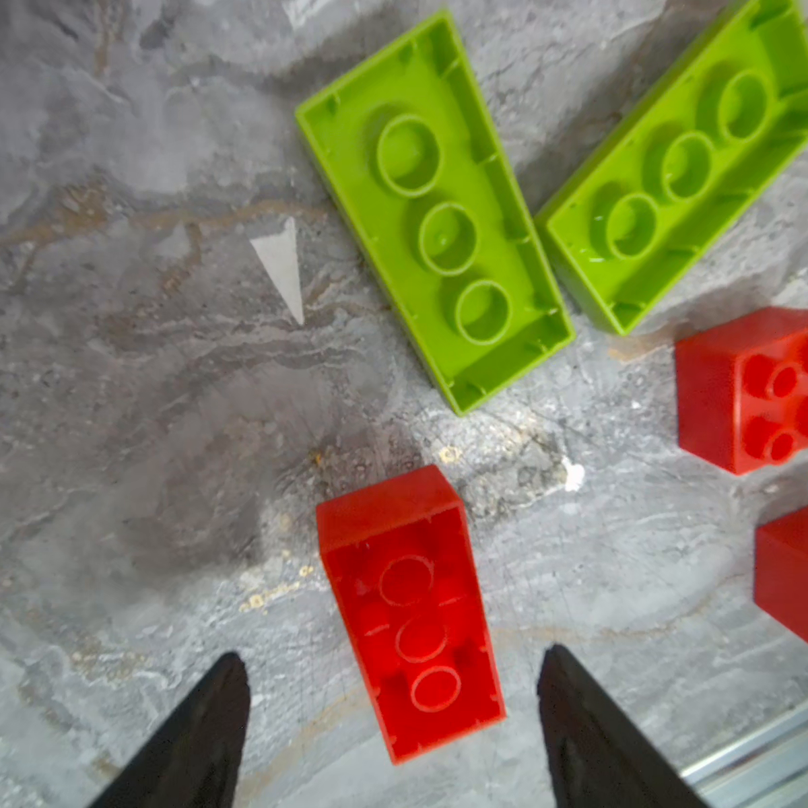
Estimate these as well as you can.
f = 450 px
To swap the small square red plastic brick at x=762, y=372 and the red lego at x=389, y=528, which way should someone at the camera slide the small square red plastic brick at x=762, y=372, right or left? left
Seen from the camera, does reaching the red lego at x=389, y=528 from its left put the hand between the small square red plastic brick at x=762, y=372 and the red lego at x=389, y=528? no
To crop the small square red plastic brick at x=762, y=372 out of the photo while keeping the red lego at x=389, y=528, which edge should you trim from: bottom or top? top
